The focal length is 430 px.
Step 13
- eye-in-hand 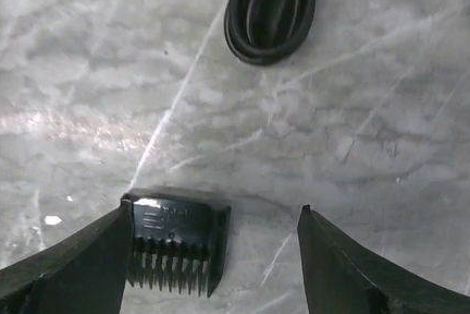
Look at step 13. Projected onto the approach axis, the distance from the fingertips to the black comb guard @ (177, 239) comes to 0.7 inches.
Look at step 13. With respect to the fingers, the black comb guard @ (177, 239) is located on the left.
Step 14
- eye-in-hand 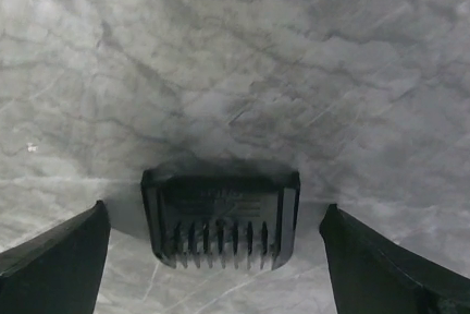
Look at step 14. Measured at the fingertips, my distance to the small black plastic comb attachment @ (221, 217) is 0.4 inches.
